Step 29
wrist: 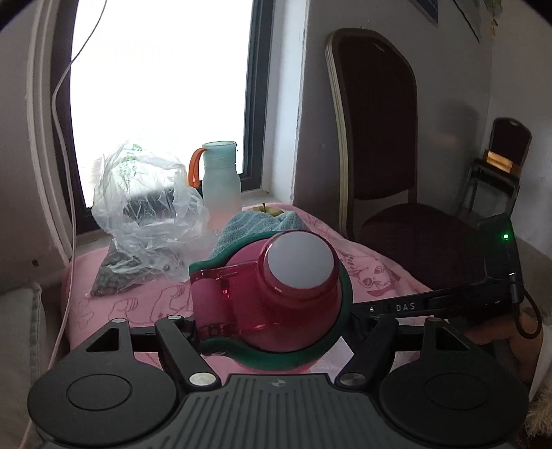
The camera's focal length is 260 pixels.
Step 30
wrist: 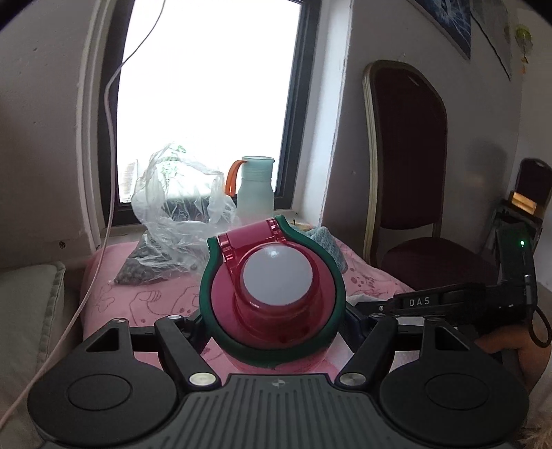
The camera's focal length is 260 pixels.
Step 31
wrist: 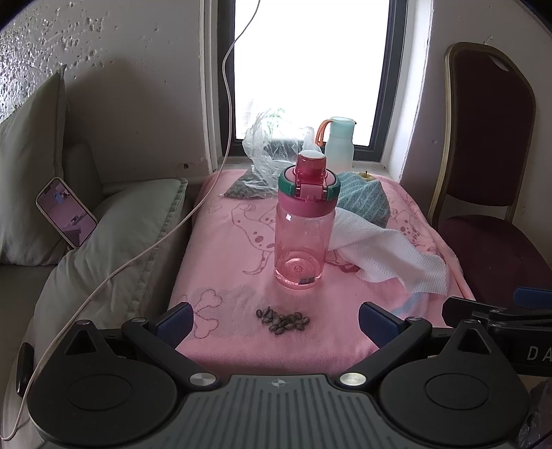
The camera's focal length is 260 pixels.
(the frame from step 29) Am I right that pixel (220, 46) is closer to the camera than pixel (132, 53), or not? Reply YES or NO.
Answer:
NO.
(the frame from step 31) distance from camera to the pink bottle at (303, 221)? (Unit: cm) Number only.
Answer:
29.9
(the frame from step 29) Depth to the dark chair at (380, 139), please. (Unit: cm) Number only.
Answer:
54.1
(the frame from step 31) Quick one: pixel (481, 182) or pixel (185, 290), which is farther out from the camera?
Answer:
pixel (481, 182)
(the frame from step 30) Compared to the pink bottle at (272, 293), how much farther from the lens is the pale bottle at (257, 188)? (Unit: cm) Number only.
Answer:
31.5
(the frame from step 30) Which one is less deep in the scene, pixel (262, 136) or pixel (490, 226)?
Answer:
pixel (262, 136)
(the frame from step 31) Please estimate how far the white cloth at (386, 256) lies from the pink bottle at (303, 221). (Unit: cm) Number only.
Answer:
14.5
